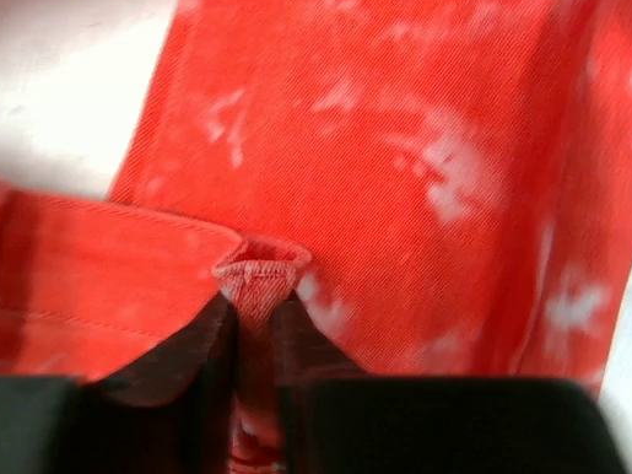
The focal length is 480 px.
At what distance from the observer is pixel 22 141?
0.15m

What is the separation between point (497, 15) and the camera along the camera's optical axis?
14.6cm

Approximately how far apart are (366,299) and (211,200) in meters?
0.06

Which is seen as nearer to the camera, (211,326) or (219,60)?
(211,326)

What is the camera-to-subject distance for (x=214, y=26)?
0.479 feet

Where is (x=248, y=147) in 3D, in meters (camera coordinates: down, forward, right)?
(-0.029, 0.154, -0.022)

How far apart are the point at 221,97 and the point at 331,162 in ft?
0.13

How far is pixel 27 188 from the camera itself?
0.15m

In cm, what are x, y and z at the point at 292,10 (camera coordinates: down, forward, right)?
(-6.8, 14.5, -0.7)

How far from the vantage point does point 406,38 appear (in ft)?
0.48

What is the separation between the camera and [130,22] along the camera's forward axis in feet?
0.48

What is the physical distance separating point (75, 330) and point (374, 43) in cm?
13.2

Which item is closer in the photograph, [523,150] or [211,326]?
[211,326]

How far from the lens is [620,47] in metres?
0.14

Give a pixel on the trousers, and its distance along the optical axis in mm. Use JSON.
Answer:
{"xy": [409, 130], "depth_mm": 155}

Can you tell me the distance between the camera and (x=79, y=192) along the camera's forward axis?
152 mm

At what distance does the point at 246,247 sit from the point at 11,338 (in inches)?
3.21
